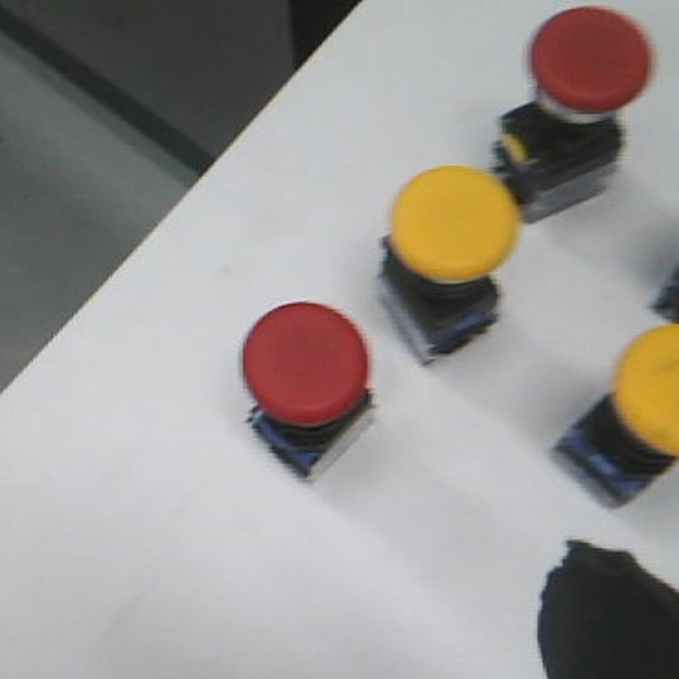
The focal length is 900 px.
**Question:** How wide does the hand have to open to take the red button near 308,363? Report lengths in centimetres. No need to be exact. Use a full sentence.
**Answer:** The span of the red button near 308,363 from edge to edge is 4 centimetres.

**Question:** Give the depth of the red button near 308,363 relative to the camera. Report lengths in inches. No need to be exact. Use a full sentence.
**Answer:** From where the picture was taken, the red button near 308,363 is about 10 inches away.

